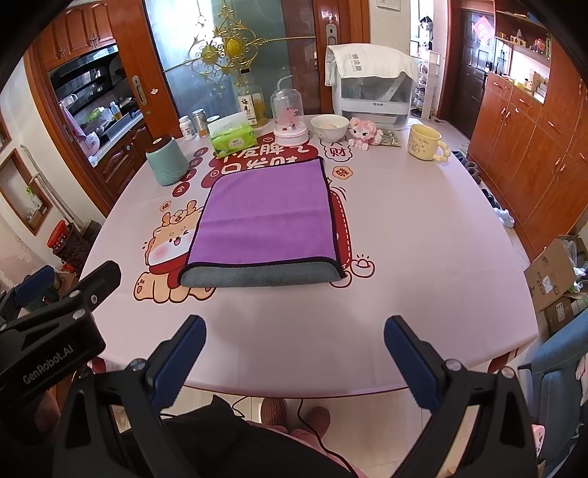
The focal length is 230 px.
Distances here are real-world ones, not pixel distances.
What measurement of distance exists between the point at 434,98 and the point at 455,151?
1.08m

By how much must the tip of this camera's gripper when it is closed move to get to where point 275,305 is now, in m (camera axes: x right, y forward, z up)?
(-0.033, 0.221, -0.048)

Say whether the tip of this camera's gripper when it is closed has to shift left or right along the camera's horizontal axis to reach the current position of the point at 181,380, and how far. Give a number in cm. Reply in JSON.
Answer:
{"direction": "left", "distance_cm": 5.2}

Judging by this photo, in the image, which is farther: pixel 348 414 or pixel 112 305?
pixel 348 414

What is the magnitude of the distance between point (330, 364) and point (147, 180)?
78.3cm

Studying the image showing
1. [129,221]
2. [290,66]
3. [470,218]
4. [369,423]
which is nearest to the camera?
[470,218]

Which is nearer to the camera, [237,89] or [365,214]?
[365,214]

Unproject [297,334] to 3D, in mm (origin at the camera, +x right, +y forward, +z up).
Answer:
(4, 321, -122)

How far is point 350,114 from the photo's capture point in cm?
60.8

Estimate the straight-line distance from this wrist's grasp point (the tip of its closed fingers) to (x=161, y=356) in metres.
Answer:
0.08

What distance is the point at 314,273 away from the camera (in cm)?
36.1

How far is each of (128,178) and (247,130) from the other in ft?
4.63

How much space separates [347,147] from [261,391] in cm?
62.7

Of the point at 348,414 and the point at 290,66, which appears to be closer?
the point at 290,66

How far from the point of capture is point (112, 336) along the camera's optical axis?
330mm

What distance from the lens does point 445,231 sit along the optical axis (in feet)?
1.29

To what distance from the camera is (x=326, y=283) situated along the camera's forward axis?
0.36 m

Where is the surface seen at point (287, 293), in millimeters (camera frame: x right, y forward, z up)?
(-12, 360, -66)

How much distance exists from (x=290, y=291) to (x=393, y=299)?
6.67 inches

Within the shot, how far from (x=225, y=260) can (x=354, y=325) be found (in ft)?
0.83

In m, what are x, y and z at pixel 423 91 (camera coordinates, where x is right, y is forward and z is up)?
(1.762, 2.115, 2.218)

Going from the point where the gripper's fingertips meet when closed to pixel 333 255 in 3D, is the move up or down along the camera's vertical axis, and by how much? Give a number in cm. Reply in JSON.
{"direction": "up", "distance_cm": 3.2}

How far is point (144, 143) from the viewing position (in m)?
1.48

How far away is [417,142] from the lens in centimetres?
50.2

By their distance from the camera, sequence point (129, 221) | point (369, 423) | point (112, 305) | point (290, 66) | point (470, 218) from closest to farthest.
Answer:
point (112, 305), point (470, 218), point (129, 221), point (290, 66), point (369, 423)

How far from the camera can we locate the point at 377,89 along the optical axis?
1.742 ft

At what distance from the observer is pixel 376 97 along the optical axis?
0.55 meters
